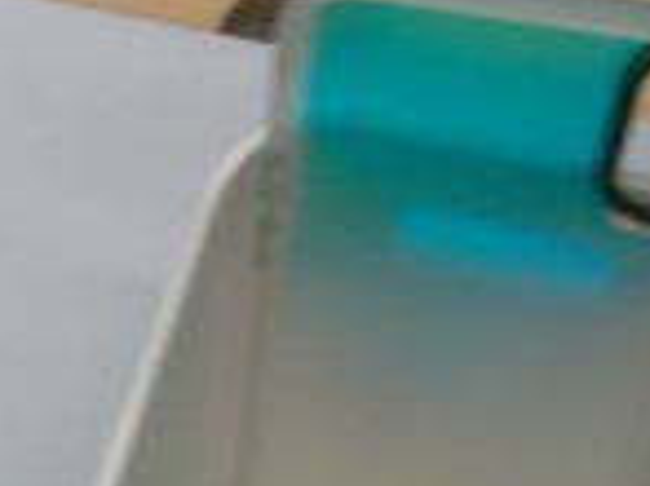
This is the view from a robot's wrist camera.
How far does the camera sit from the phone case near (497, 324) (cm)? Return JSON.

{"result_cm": 16.4}

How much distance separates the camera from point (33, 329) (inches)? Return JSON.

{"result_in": 9.8}

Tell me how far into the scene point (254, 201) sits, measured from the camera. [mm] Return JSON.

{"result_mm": 167}

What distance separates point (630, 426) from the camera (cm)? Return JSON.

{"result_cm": 17.0}

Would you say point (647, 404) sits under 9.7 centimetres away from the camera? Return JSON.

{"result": false}

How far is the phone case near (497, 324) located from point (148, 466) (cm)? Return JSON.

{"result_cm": 6.1}

